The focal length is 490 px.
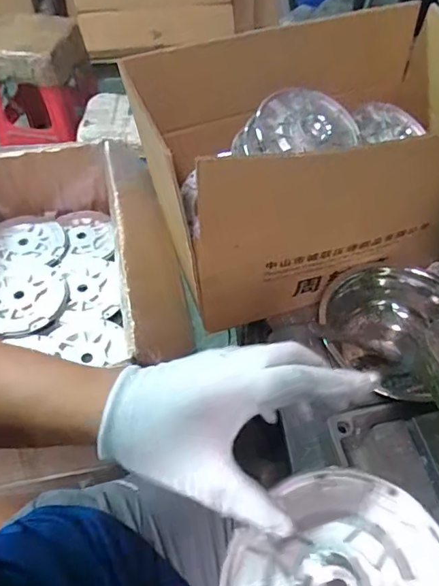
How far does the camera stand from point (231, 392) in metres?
0.275

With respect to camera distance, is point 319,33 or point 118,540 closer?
point 118,540

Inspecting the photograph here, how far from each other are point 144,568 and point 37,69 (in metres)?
1.640

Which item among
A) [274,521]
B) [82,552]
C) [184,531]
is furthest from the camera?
[184,531]

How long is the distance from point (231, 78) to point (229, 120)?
0.218 ft

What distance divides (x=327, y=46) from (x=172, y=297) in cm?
46.1

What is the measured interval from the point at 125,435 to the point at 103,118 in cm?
160.5

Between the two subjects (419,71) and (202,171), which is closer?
(202,171)

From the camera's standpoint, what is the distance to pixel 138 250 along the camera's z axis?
0.824m

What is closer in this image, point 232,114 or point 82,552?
point 82,552

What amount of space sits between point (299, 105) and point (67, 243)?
47.4 centimetres

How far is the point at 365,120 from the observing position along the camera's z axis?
2.165 feet

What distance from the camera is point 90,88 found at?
1.794m

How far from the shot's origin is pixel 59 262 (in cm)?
83.9

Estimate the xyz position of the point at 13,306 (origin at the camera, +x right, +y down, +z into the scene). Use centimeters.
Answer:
(-30.8, 2.1, 76.0)

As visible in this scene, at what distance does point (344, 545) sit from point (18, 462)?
0.425 metres

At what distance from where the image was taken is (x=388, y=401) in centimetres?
60.7

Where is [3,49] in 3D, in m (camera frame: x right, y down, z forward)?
(-0.694, -0.784, 1.653)

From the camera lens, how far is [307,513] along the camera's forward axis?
31.7 centimetres

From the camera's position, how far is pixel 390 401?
607mm

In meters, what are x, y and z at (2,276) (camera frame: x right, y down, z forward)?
(-0.343, -0.025, 0.802)

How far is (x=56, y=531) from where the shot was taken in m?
0.497

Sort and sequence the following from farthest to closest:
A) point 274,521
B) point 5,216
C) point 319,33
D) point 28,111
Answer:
point 28,111
point 5,216
point 319,33
point 274,521
